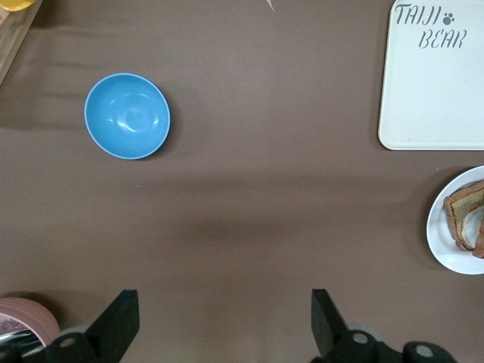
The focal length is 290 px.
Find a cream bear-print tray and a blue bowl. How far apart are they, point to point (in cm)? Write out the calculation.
Cream bear-print tray: at (432, 96), depth: about 52.6 cm
Blue bowl: at (126, 111), depth: about 50.0 cm
Difference in the image plane: about 54.4 cm
Depth difference = 52.6 - 50.0 = 2.6 cm
Straight-line distance = sqrt(difference in the image plane^2 + depth difference^2) = sqrt(54.4^2 + 2.6^2) = 54.5 cm
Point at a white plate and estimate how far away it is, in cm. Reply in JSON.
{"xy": [459, 260], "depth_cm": 58.2}
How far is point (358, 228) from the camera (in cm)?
57.8
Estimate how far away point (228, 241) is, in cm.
57.2
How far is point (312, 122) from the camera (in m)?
0.528
